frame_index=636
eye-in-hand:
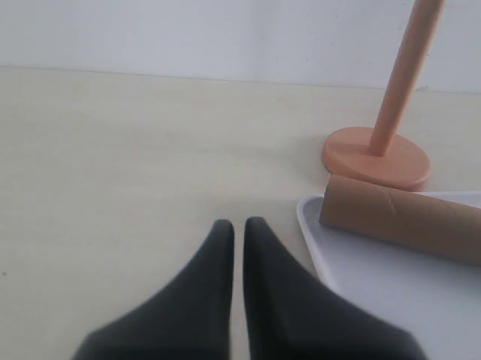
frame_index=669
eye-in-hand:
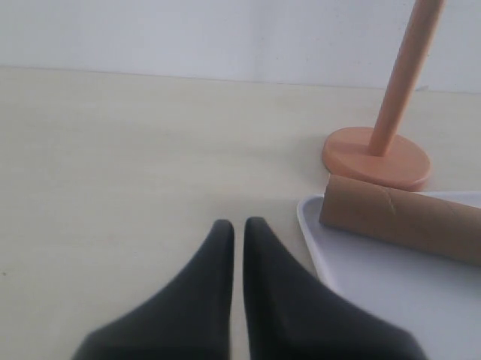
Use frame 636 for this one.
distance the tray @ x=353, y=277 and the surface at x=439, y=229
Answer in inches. Roughly 3.4 inches.
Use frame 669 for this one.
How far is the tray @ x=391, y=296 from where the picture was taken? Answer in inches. Roughly 12.3 inches.
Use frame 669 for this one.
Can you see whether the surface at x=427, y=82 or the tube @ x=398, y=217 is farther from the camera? The surface at x=427, y=82.
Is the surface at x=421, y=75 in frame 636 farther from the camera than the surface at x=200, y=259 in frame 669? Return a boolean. True
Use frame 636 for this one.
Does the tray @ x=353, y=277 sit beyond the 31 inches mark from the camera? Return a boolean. False
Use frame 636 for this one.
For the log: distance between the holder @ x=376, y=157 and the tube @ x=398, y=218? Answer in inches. Roughly 5.4 inches.
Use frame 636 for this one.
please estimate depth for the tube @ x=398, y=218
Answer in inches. Roughly 13.1 inches.
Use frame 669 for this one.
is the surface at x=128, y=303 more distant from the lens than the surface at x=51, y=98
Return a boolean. False
